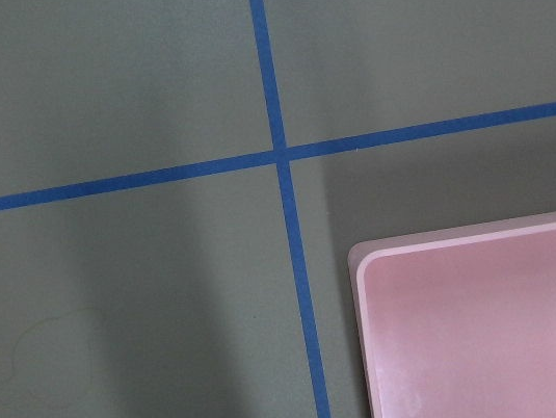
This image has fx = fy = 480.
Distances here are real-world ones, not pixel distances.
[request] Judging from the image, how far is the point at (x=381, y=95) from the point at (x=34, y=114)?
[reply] 258 mm
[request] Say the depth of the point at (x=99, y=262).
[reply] 363 mm
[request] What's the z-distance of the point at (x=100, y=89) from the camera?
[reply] 356 mm
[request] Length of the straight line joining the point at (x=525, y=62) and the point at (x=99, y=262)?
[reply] 351 mm
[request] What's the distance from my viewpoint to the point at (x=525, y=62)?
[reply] 354 mm
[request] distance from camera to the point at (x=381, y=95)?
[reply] 356 mm
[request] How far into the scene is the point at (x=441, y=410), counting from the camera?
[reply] 364 mm
